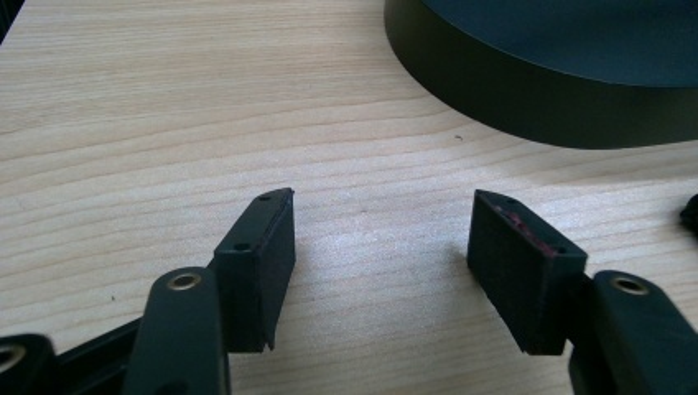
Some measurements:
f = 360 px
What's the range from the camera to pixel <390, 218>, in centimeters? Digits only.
11.5
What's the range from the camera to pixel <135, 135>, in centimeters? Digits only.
13.1
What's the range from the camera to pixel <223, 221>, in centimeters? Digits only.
11.4
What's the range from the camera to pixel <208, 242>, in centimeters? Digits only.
11.1
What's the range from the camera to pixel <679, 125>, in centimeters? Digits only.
12.0
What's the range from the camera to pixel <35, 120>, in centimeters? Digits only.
13.4
